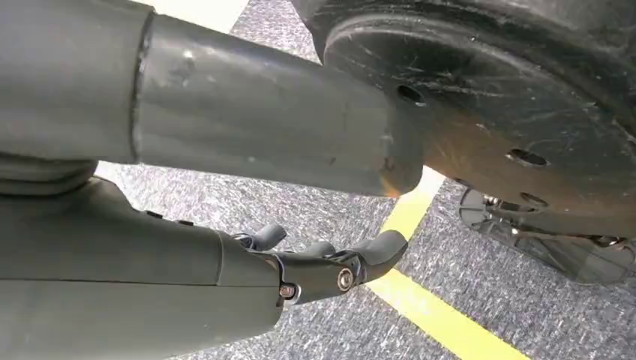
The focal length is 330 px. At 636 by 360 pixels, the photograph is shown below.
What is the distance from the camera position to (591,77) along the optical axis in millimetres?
60

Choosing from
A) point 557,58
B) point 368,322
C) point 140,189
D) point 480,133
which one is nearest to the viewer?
point 557,58

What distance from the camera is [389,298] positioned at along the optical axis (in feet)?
2.21

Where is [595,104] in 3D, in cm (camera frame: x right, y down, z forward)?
(5.4, -1.5, 6.2)

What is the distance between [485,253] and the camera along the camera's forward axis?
23.72 inches

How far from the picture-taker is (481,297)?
58.5 cm

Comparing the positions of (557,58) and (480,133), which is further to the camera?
(480,133)

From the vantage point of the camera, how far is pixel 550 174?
0.09 metres

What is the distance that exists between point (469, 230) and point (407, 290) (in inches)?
6.75

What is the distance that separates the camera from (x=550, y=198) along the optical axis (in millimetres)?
101

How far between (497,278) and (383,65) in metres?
0.61

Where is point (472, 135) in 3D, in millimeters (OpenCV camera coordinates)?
(43, -13, 90)

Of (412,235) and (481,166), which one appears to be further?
(412,235)

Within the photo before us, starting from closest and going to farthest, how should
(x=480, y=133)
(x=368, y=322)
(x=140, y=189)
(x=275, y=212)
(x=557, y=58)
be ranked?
(x=557, y=58) → (x=480, y=133) → (x=368, y=322) → (x=275, y=212) → (x=140, y=189)

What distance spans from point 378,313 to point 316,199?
32.7cm

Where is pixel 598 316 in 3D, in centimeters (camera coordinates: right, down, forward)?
(43.4, 20.7, 49.7)

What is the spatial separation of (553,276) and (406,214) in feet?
0.93

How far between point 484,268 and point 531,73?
0.62m

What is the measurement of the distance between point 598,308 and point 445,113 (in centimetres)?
61.4

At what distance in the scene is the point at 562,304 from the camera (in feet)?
1.71

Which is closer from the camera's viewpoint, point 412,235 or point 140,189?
point 412,235

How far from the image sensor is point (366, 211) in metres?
0.78

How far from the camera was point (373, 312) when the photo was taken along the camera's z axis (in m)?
0.68
